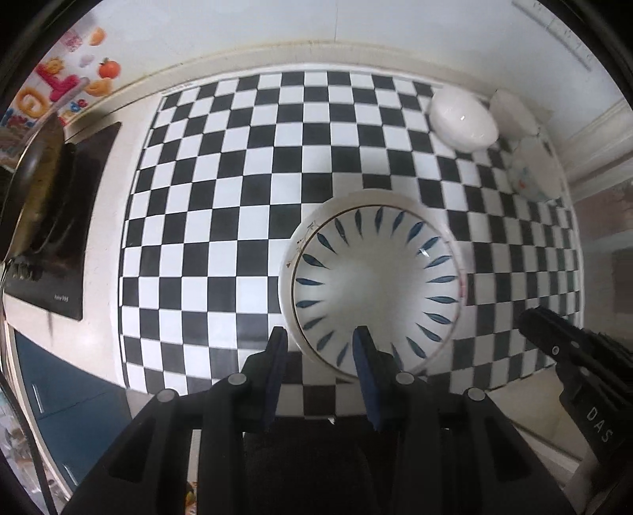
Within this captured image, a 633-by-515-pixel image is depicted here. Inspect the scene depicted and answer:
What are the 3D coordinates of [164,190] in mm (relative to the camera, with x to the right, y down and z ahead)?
(-211, -109, 278)

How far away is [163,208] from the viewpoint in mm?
274

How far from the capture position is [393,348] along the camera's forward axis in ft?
0.744

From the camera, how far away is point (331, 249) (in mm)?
235

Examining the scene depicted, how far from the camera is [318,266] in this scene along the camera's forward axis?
0.233 metres

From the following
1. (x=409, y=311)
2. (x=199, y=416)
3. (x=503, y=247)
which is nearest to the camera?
(x=199, y=416)

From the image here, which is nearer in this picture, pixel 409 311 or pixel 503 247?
pixel 409 311

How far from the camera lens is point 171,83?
0.993 ft

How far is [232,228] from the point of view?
0.889ft

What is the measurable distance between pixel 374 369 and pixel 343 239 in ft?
0.553

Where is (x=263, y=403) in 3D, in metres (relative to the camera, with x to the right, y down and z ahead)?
(-0.019, 0.047, 0.074)

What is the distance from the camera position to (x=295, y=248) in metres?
0.230

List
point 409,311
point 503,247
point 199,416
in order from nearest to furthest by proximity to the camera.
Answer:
point 199,416
point 409,311
point 503,247

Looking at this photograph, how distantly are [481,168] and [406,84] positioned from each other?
186mm

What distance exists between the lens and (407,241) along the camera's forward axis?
237mm

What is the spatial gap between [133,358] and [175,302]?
115mm

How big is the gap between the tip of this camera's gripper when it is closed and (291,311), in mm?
98

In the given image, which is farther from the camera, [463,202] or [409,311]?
[463,202]

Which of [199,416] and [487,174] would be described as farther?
[487,174]

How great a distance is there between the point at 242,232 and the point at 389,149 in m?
0.217

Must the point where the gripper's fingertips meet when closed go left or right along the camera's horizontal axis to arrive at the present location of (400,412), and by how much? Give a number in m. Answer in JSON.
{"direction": "right", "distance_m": 0.026}

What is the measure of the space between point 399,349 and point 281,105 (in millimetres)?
350

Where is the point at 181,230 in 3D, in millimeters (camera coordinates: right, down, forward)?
(-171, -48, 271)

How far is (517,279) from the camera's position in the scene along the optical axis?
269 mm

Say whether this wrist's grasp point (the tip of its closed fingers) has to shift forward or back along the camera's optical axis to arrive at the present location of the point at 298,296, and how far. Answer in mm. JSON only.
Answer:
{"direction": "forward", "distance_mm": 97}

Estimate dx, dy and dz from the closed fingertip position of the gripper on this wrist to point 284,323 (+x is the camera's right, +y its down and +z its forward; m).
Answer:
(-0.035, 0.024, 0.128)

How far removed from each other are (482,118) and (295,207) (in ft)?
1.062
